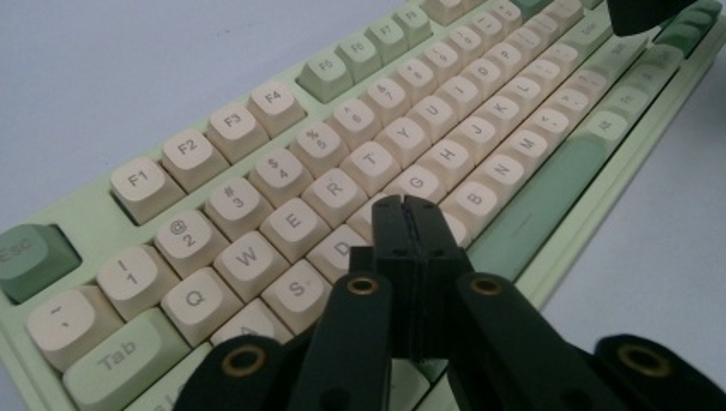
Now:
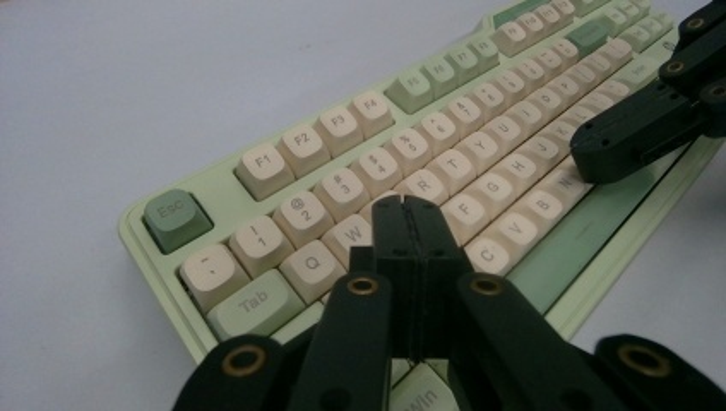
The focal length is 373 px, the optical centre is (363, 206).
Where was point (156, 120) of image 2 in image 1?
[47, 133]
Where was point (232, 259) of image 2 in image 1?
[92, 305]
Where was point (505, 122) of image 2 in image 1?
[434, 103]
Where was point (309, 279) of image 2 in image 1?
[188, 320]
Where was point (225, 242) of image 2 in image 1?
[92, 281]
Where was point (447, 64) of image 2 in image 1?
[367, 40]
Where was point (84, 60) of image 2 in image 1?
out of view
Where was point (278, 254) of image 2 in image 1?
[154, 291]
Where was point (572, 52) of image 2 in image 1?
[514, 14]
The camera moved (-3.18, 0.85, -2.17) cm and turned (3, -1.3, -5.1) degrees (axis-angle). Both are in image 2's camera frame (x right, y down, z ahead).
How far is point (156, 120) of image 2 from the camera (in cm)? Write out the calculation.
Match in image 1: (47, 133)
Lens distortion: small
Corrected for the turn = (47, 133) rotated by (-3, 1.3, 5.1) degrees = (71, 128)
Parallax in x = 71 - 156 = -85 px
Pixels from centre = 71 - 363 = -292 px
Depth = (focal length × move right - pixels from centre × move ahead) / parallax = (373 × (-3.18) - (-292) × (-2.17)) / (-85) = (-1186.14 - 633.64) / (-85) = -1819.78 / (-85) = 21.4 cm
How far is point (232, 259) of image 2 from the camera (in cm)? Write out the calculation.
Match in image 1: (92, 305)
Lens distortion: small
Corrected for the turn = (92, 305) rotated by (-3, 1.3, 5.1) degrees = (93, 300)
Parallax in x = 93 - 232 = -139 px
Pixels from centre = 93 - 363 = -270 px
Depth = (focal length × move right - pixels from centre × move ahead) / parallax = (373 × (-3.18) - (-270) × (-2.17)) / (-139) = (-1186.14 - 585.9) / (-139) = -1772.04 / (-139) = 12.7 cm
